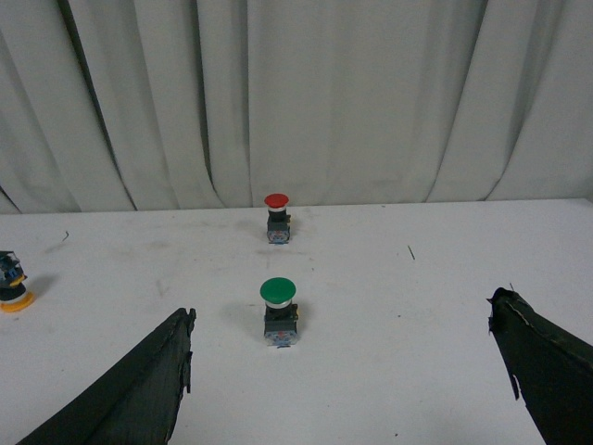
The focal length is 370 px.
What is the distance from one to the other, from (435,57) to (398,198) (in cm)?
24.8

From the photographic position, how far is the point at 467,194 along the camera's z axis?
2.263ft

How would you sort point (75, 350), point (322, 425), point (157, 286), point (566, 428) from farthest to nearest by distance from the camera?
1. point (157, 286)
2. point (75, 350)
3. point (322, 425)
4. point (566, 428)

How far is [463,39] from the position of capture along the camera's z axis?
53.6 centimetres

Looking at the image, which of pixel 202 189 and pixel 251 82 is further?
pixel 202 189

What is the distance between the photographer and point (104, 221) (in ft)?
2.238

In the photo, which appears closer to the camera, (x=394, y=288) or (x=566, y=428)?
(x=566, y=428)

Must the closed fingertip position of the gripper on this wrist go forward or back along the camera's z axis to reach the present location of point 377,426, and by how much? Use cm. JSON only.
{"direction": "forward", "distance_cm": 23.7}

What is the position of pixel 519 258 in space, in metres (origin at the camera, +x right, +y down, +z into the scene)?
(0.332, 0.047, 0.549)

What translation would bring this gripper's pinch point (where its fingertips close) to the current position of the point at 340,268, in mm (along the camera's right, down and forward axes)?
(55, 38, 441)

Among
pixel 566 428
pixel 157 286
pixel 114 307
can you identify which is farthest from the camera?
pixel 157 286

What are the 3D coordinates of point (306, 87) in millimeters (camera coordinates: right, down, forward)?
(13, -216, 570)

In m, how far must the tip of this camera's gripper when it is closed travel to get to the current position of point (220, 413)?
0.309

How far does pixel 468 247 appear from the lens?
57.8 cm

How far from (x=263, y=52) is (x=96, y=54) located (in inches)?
9.64

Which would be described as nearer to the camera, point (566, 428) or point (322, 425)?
point (566, 428)

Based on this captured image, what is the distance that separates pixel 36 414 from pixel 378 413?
33.3 cm

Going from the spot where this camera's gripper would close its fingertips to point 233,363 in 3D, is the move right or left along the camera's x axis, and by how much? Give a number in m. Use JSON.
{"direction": "left", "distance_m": 0.077}

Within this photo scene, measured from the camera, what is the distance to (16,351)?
0.426 metres

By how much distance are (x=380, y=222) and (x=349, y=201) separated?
0.266 feet

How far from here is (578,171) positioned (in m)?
0.661

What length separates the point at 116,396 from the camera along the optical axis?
6.7cm

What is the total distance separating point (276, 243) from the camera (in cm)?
59.9

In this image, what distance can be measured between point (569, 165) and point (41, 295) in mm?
877

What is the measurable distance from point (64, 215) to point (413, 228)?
25.68 inches

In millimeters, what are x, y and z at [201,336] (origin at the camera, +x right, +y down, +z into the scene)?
(-114, 130, 436)

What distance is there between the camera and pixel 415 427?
0.336 metres
